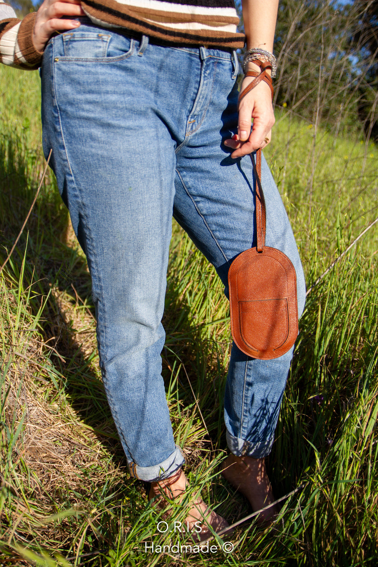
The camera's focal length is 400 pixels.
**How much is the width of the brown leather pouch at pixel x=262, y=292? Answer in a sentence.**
I'd put it at 5.0 inches.

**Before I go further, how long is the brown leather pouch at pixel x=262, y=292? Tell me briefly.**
Estimated 16.1 inches.

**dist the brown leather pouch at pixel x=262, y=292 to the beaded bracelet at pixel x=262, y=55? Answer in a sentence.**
It comes to 17.7 inches.

